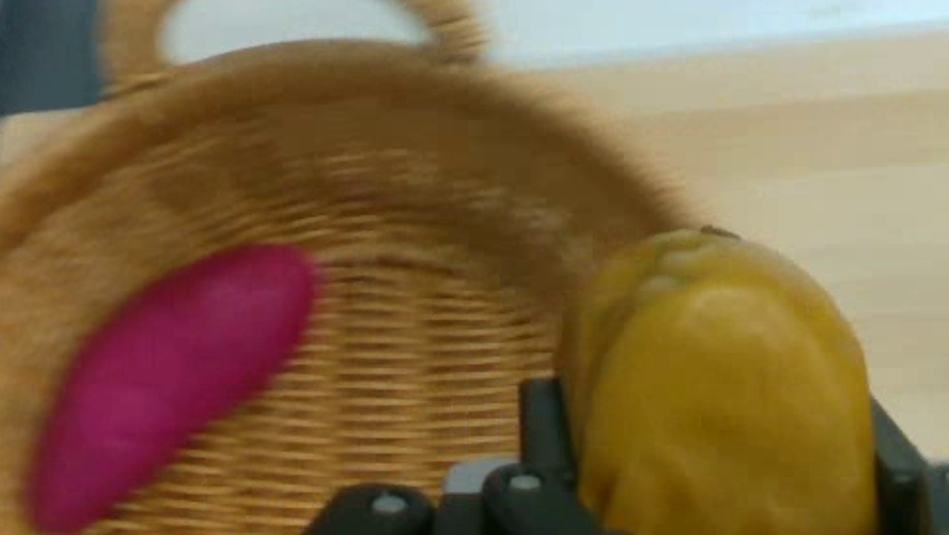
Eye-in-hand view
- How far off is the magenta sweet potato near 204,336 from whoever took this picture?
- 35.7 centimeters
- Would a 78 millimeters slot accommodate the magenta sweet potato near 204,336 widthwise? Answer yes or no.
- yes
